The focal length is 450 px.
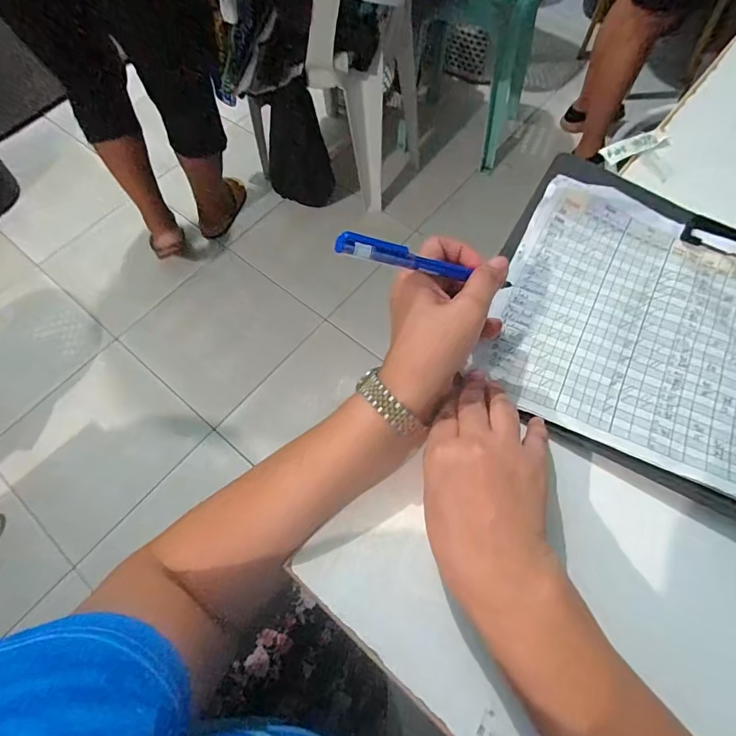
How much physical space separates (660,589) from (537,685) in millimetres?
123

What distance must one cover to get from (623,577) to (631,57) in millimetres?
1329

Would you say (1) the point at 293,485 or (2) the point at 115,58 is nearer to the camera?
(1) the point at 293,485

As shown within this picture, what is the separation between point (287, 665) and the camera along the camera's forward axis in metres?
0.41

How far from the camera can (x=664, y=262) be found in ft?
1.25

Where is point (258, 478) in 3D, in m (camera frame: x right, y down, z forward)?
(-0.076, 0.077, 0.309)

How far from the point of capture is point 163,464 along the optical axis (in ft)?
3.85

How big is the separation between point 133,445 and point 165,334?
343 mm

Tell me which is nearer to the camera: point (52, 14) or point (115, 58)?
point (52, 14)

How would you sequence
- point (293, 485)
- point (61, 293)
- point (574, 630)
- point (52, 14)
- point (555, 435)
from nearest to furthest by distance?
point (574, 630), point (293, 485), point (555, 435), point (52, 14), point (61, 293)

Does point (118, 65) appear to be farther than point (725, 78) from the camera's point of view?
Yes

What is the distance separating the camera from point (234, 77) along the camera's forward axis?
0.97 metres

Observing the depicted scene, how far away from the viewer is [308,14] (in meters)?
0.94

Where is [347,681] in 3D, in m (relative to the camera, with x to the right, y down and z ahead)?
(-0.019, 0.288, 0.409)

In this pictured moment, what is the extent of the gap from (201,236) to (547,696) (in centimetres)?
140.0

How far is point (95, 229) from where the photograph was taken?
1353 millimetres

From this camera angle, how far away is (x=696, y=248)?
38.1cm

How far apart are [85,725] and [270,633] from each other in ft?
0.80

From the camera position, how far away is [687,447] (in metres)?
0.32

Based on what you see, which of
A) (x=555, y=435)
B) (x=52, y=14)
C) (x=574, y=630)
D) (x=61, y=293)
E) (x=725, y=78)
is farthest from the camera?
(x=61, y=293)

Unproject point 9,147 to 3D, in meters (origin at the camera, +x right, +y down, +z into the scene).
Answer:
(-1.348, -0.829, 1.677)

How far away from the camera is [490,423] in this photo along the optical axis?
291mm

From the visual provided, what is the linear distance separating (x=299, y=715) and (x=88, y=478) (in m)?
0.93
